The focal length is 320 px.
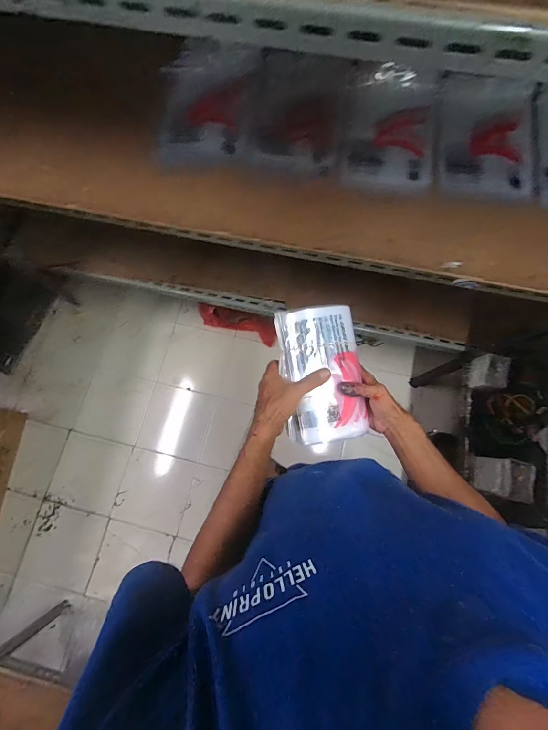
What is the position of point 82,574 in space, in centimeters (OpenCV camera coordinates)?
(-77.2, 84.7, 128.0)

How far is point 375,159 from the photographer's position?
0.718 meters

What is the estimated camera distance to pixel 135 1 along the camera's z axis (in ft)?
1.114

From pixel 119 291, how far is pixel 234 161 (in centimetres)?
100.7

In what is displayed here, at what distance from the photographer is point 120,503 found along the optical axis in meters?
1.336

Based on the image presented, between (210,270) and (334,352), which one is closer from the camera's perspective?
(334,352)

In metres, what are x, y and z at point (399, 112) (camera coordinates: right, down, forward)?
(0.293, -0.592, 0.742)

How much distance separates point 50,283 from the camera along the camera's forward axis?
4.600 feet

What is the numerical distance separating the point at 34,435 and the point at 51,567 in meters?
0.545

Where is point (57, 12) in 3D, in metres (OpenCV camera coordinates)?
(-0.242, -0.393, 0.353)

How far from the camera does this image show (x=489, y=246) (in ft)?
2.186

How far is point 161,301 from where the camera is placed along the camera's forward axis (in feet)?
4.927

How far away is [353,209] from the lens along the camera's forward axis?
0.685 meters

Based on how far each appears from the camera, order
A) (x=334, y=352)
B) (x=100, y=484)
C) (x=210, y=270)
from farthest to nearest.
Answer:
(x=100, y=484), (x=210, y=270), (x=334, y=352)

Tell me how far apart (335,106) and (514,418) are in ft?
3.073

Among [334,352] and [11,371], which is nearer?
[334,352]

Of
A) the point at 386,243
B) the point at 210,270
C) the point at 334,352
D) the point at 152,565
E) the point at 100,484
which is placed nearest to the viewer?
the point at 152,565

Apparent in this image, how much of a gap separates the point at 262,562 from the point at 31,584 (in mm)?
1597

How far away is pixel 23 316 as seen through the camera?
1422 millimetres

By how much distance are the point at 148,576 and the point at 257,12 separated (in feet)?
1.842

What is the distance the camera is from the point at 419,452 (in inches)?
18.58

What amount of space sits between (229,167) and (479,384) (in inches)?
34.99
